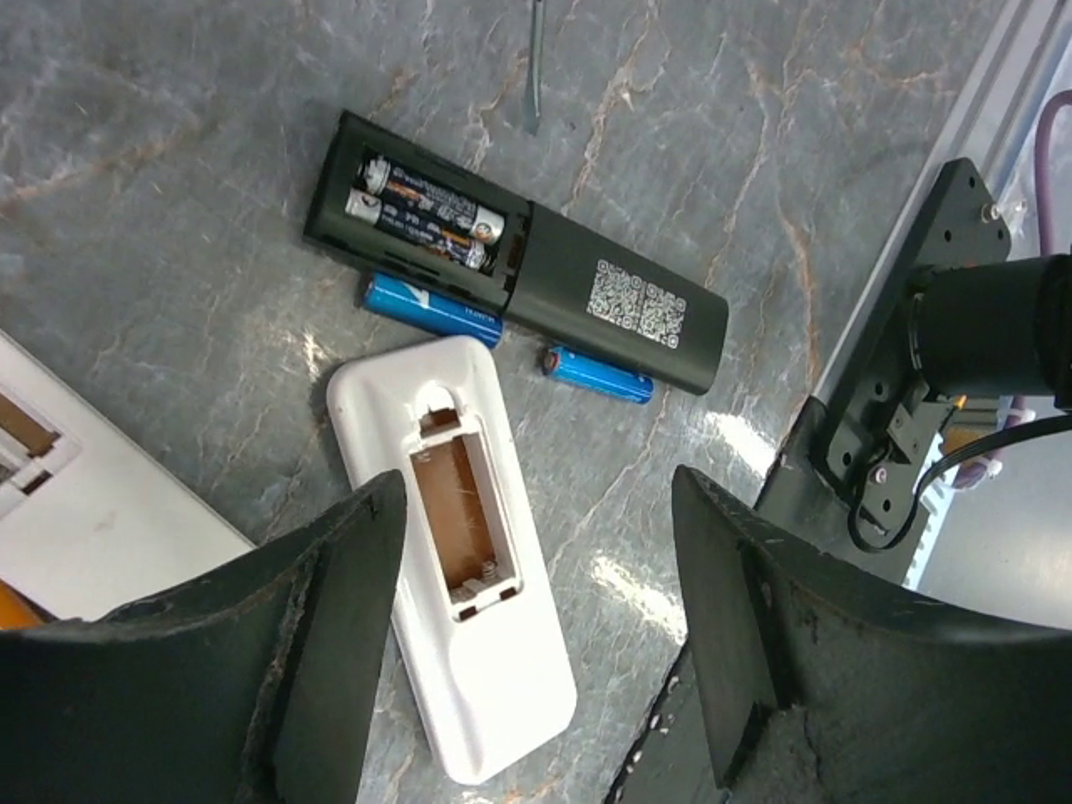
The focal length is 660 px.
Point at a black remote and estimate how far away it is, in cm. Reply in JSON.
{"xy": [520, 268], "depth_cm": 20.3}
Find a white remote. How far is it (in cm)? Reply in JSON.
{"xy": [456, 570], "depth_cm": 19.1}
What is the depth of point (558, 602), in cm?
22.9
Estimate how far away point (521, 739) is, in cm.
20.1
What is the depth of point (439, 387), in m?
0.183
